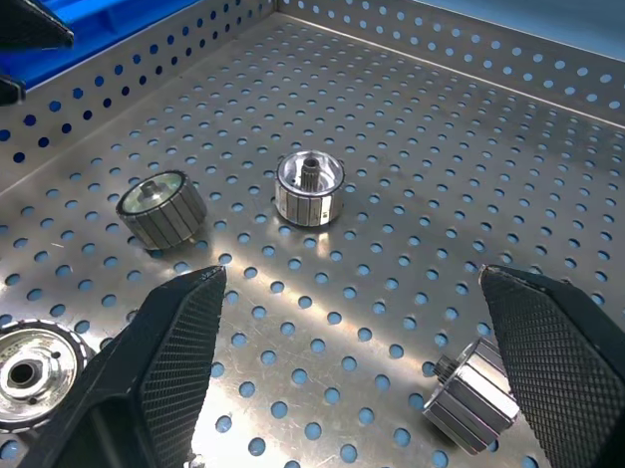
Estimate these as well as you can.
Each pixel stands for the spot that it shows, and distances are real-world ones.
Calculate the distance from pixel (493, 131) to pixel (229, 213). 20.4 cm
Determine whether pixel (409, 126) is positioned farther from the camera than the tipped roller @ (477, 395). yes
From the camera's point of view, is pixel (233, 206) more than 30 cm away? no
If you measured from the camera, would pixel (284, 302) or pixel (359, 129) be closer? pixel (284, 302)
